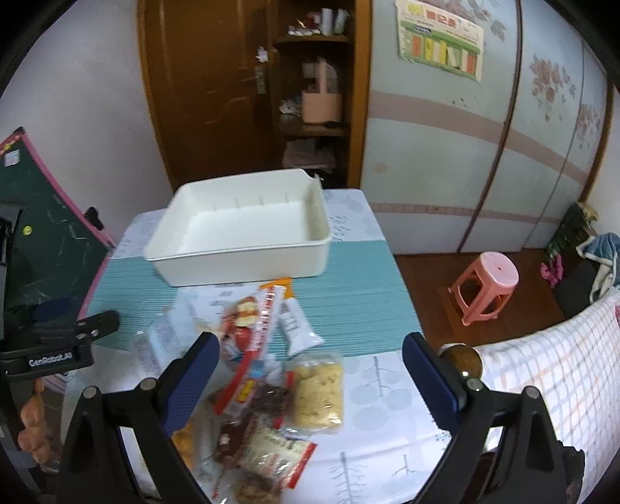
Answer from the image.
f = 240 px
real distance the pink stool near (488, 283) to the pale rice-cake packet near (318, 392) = 997 mm
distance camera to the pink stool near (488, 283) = 846 mm
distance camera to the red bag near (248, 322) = 275 mm
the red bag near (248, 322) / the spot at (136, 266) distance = 353 mm
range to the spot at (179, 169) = 1457 mm
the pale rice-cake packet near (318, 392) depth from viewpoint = 247 mm
